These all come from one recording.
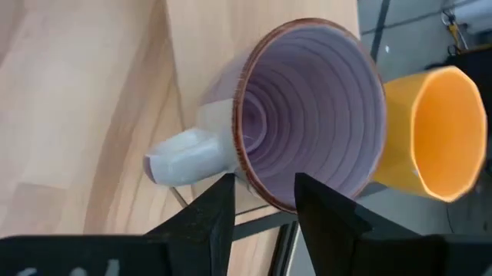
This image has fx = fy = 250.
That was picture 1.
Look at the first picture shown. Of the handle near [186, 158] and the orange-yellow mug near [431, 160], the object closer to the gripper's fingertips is the handle.
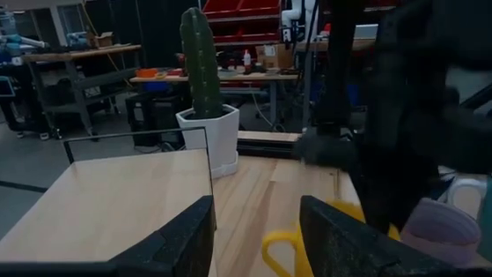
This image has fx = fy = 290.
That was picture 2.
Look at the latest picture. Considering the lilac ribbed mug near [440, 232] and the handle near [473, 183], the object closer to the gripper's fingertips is the lilac ribbed mug.
